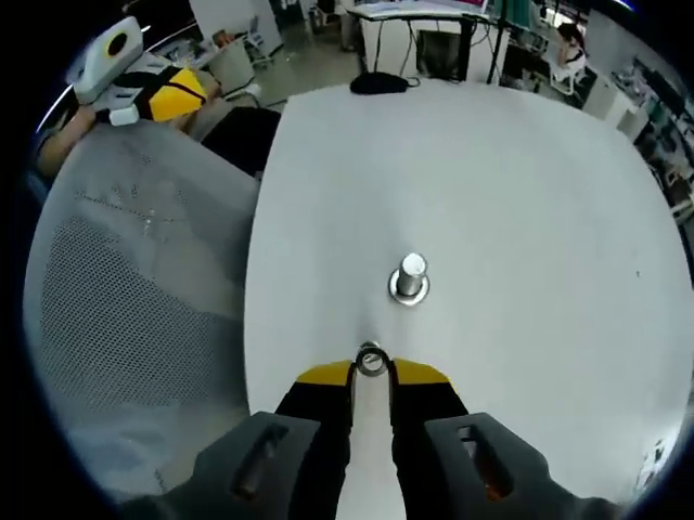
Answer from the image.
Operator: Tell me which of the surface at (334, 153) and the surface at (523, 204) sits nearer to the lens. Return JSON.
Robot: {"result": "surface at (523, 204)"}
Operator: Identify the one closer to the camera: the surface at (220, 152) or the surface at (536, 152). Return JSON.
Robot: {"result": "surface at (536, 152)"}
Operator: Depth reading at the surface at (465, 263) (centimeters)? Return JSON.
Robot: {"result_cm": 21.5}
